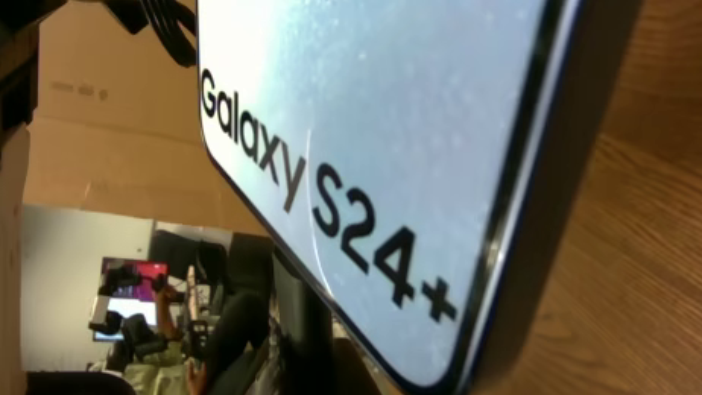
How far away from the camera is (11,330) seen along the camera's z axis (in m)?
0.243

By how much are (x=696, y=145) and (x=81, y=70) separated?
0.749 metres

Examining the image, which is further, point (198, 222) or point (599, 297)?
point (198, 222)

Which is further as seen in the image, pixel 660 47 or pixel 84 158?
pixel 84 158

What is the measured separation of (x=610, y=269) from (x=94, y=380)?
38.8 centimetres

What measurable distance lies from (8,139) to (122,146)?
0.618 m

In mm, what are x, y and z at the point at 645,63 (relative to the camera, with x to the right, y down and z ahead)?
(234, -108, 401)

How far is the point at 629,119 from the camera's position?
0.407 meters

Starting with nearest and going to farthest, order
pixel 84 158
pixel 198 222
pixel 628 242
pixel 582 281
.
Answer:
pixel 628 242 → pixel 582 281 → pixel 84 158 → pixel 198 222

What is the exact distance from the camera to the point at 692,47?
1.208 feet

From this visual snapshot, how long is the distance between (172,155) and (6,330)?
59.7cm

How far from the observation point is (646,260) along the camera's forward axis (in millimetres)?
379

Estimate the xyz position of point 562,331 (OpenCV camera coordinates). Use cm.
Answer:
(18.2, 11.6, 43.9)

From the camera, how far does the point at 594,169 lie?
0.430 metres

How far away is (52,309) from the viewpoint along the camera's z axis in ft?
10.798

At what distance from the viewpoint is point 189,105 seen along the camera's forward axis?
783 millimetres

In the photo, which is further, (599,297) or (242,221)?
(242,221)

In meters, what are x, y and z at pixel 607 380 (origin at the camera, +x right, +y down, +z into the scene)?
(0.197, 0.141, 0.396)

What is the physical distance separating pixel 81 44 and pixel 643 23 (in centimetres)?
70.0

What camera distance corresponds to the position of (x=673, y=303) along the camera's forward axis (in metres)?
0.356

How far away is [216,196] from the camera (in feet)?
2.785

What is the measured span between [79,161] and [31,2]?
2.146 ft

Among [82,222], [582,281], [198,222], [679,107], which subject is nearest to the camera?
[679,107]
